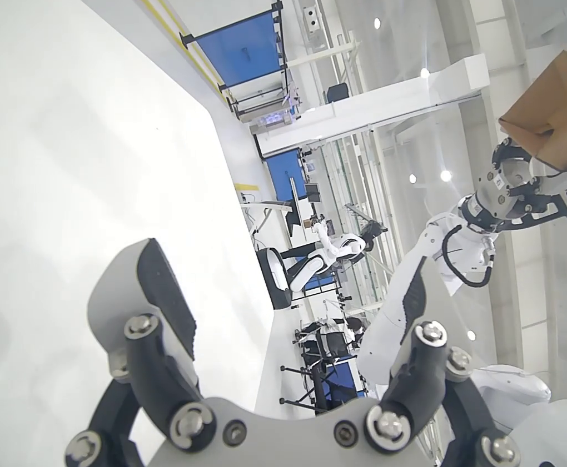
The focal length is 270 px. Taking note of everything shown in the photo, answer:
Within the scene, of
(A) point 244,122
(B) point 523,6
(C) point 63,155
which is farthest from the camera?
(A) point 244,122

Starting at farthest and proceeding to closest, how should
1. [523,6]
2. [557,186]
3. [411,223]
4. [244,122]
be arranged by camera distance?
[411,223] > [244,122] > [523,6] > [557,186]

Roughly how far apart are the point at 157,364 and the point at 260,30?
151.83 inches

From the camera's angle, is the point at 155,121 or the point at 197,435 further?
the point at 155,121

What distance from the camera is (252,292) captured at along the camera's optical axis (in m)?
0.633

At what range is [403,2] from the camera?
4496mm

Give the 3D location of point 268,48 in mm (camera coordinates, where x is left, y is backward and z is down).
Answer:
(195, -3483, -2396)

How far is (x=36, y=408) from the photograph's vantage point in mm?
132

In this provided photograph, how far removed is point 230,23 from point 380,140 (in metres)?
4.193

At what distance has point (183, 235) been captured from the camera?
37.9 centimetres

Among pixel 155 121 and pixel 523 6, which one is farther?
pixel 523 6

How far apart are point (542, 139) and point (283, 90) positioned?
5127 millimetres

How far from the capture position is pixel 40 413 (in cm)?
13.4

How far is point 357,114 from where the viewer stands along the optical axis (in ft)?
15.839

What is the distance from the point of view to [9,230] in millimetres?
151

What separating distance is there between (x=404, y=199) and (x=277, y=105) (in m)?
3.385

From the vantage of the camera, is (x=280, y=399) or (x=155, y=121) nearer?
(x=155, y=121)

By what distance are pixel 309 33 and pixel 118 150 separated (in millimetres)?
6309

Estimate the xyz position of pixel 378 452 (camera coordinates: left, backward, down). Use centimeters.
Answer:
(-1.9, -5.0, 4.5)

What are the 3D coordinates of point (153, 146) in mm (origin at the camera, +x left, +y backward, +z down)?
(177, -367, -119)

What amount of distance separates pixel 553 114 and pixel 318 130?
5219 mm

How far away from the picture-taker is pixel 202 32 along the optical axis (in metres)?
2.913

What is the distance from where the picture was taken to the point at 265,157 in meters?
5.878
